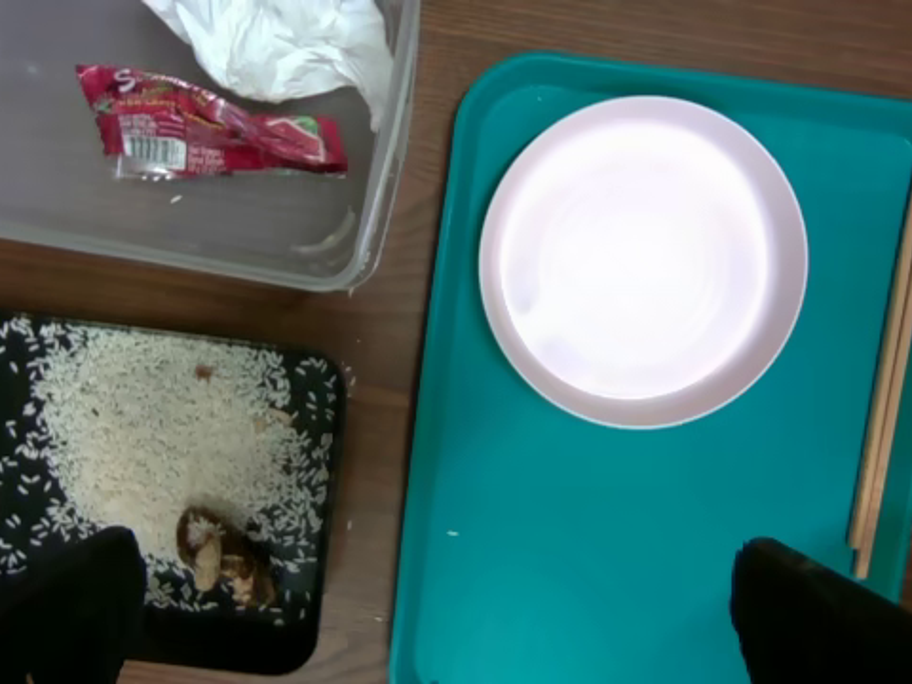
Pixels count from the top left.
With respect to the fingers, the chopsticks at <890, 361> is located on the right.
With respect to the fingers, the teal tray at <591, 532> is located on the right.
With respect to the fingers, the red wrapper at <211, 124> is located on the left.
With respect to the fingers, the pink plate at <646, 257> is located on the right.
